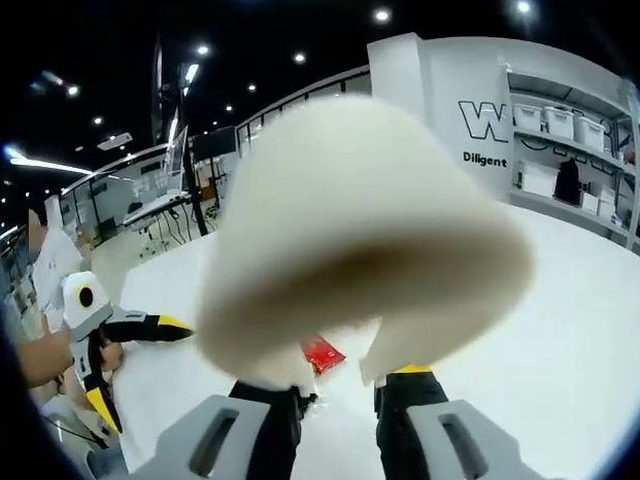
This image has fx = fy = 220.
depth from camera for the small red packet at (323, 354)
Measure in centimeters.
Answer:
Measured from the camera, the small red packet at (323, 354) is 18.0 cm away.
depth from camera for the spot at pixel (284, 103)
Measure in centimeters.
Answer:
Measured from the camera, the spot at pixel (284, 103) is 421.1 cm away.
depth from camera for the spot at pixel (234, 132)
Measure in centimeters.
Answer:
Measured from the camera, the spot at pixel (234, 132) is 228.3 cm away.
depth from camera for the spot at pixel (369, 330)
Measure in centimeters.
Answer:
Measured from the camera, the spot at pixel (369, 330) is 21.8 cm away.
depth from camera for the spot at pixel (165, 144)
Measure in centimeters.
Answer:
Measured from the camera, the spot at pixel (165, 144) is 395.9 cm away.
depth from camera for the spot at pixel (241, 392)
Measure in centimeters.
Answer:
Measured from the camera, the spot at pixel (241, 392) is 6.1 cm away.
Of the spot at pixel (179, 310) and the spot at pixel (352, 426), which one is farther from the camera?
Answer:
Between the spot at pixel (352, 426) and the spot at pixel (179, 310), the greater distance from the camera belongs to the spot at pixel (179, 310).
